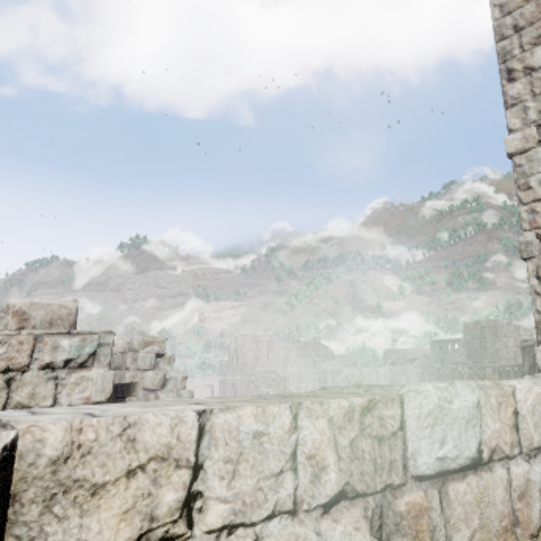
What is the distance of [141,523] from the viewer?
1925 millimetres

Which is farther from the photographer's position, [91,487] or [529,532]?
[529,532]

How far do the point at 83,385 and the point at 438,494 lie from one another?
4.03m

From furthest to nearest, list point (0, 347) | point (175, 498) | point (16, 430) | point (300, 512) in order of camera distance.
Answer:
1. point (0, 347)
2. point (300, 512)
3. point (175, 498)
4. point (16, 430)

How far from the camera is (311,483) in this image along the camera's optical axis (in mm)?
2309

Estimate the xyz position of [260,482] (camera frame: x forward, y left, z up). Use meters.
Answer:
(2.18, 0.01, -0.83)

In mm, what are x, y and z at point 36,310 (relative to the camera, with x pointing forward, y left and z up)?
(5752, 2314, -345)

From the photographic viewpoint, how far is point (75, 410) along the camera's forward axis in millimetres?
2284

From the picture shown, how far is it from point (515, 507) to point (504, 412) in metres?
0.55

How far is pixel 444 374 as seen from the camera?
51.5 metres

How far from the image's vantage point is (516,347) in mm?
65189

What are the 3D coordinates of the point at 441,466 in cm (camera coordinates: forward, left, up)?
(270, -93, -103)

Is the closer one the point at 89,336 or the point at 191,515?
the point at 191,515

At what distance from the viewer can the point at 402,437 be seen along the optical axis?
265cm

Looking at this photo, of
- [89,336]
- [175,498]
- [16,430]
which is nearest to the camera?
[16,430]

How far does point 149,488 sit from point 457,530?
5.79 feet

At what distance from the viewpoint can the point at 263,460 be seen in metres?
2.20

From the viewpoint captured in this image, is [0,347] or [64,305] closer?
[0,347]

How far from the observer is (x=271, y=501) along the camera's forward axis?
2194 mm

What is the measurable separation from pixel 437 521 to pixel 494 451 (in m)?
0.65

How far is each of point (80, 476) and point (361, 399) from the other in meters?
1.26

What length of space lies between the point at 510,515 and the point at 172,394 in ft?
34.2

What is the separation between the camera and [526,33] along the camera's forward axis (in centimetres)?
569
